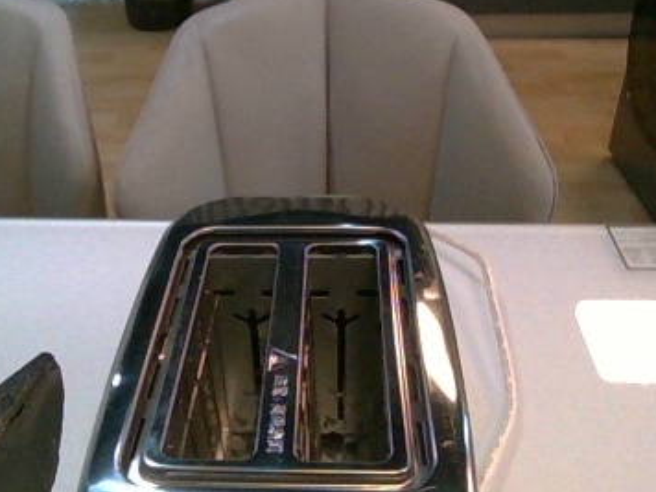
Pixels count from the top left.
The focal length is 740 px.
1. Camera distance of the spot at pixel <404, 166>? Round it. Don't use digits.
Ninety-two centimetres.
2. Camera distance of the spot at pixel <52, 129>? Round it. Don't use digits.
Eighty-eight centimetres.
3. Camera distance of the spot at pixel <275, 229>? Round it. Don't use digits.
Forty-one centimetres.
4. Camera distance of the spot at pixel <4, 362>? Round it. Don't use digits.
Sixty centimetres.
5. Camera distance of the spot at pixel <352, 76>? Round it. Don't use digits.
Ninety centimetres.
6. Camera distance of the spot at pixel <153, 347>? Round it. Don't use digits.
Thirty-four centimetres.
7. how far away is the spot at pixel <339, 137> from the camera in this shot
Round it. Don't use digits.
Ninety-three centimetres.
